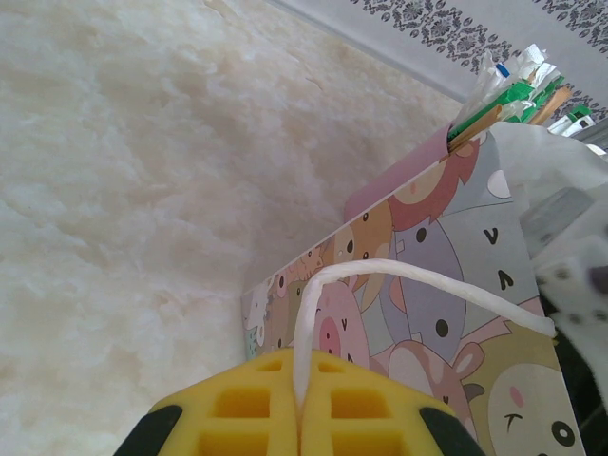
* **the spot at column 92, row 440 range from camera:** 25.8 cm
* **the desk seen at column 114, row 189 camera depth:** 33.0 cm
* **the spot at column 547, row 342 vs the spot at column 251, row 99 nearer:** The spot at column 547, row 342
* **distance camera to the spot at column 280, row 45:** 50.8 cm
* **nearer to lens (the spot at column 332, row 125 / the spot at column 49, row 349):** The spot at column 49, row 349
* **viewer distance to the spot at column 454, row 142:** 31.2 cm
